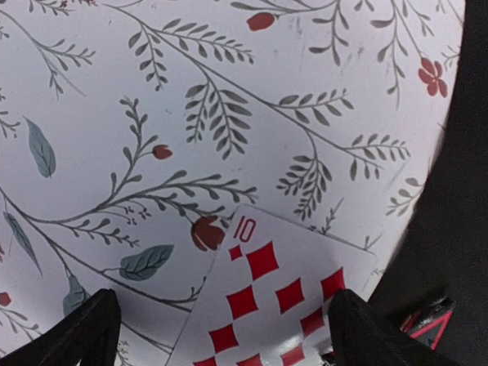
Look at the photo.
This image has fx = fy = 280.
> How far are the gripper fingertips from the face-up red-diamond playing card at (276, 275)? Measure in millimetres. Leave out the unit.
22
